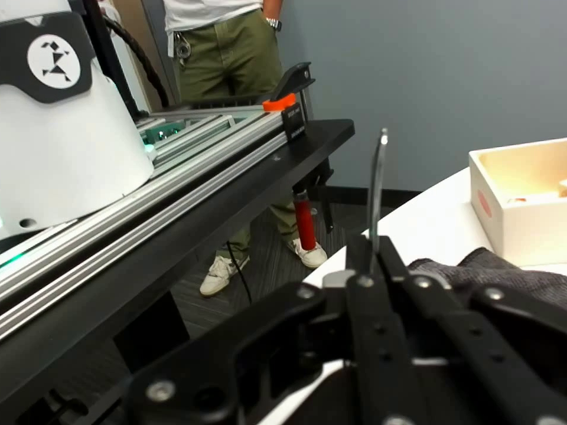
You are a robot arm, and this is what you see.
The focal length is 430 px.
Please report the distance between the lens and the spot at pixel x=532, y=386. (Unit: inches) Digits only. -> 3.0
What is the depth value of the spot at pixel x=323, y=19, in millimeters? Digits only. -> 1813
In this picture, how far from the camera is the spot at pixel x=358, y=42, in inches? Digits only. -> 70.0
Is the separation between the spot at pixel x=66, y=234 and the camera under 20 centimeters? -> No
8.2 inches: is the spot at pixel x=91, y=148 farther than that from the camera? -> Yes
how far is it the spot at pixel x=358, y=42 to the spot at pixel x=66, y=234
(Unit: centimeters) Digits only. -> 169.2
